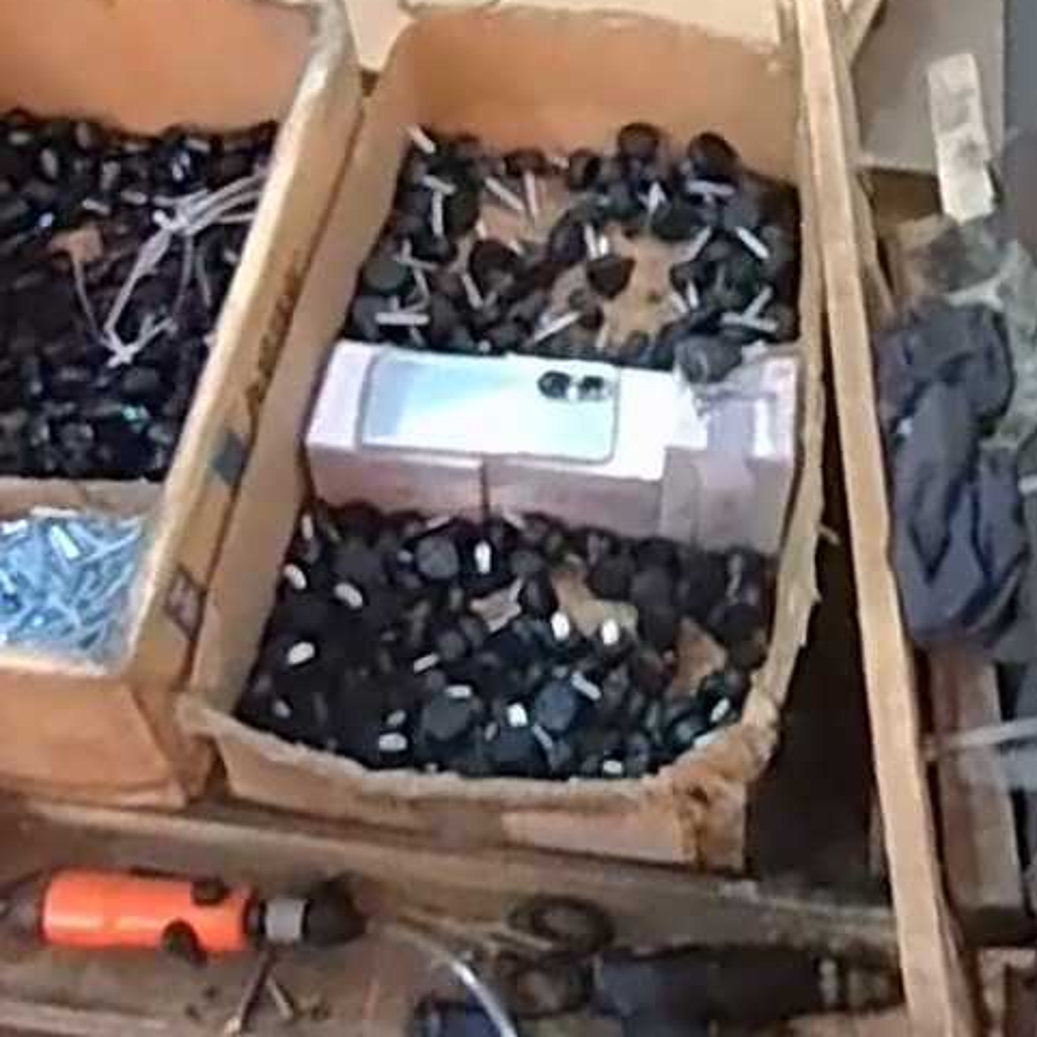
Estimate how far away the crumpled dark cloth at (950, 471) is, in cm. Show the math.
Endpoints: (942, 298), (968, 640)
Physical size ≈ 19.6 cm
Apparent size = sqrt((968 - 942)^2 + (640 - 298)^2) = 343 px
Focal length ≈ 1610 px
Distance = focal length * physical size / apparent size = 1610 * 19.6 / 343 = 92.0 cm
